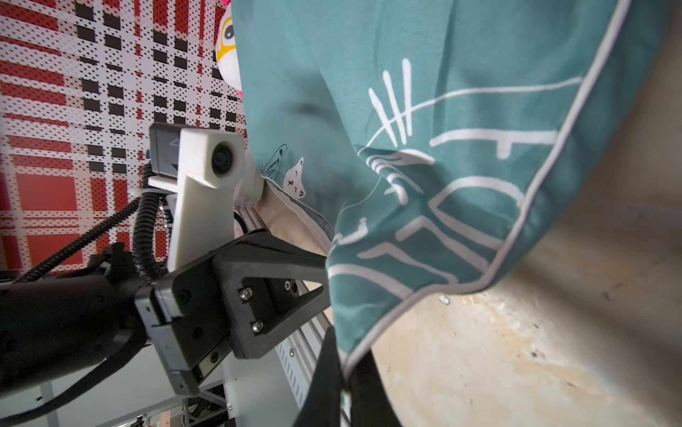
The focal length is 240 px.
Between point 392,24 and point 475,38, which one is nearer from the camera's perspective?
point 475,38

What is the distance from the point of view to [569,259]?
0.337 ft

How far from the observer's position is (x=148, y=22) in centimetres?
45.8

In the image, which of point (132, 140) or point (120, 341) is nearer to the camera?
point (120, 341)

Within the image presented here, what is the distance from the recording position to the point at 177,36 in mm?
487

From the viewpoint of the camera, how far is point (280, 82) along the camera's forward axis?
23.9 cm

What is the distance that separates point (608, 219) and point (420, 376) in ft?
0.44

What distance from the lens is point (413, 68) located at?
0.343 feet

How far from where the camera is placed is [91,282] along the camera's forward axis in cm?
15.7

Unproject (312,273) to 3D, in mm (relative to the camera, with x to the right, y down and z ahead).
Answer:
(-17, 34, 141)

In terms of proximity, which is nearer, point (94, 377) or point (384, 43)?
point (384, 43)

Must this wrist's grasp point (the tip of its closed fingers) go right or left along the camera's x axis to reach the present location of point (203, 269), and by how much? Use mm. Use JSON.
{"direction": "left", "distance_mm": 82}

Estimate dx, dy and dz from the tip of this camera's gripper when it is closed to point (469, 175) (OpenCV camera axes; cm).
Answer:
(5.2, -6.4, 0.3)

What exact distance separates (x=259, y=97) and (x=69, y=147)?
1.437 ft

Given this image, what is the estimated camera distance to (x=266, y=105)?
284mm

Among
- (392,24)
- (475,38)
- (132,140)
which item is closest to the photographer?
(475,38)

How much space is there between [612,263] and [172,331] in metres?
0.20

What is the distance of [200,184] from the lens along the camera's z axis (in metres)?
0.15

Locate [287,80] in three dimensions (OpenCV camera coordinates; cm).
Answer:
(-5.1, -11.6, 22.8)

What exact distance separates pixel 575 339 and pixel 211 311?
0.606 ft

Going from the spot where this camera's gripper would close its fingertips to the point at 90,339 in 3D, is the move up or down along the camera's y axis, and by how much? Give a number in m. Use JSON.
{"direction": "down", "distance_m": 0.024}

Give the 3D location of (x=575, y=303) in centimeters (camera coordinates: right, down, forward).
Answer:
(10.0, 3.7, 10.1)

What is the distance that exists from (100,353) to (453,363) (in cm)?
22.4

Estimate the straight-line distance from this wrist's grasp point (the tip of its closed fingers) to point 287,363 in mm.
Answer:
288

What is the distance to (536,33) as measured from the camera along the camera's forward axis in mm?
72

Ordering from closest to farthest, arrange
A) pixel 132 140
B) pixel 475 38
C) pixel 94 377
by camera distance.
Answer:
pixel 475 38 → pixel 94 377 → pixel 132 140

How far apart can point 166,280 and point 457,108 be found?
16.1 cm
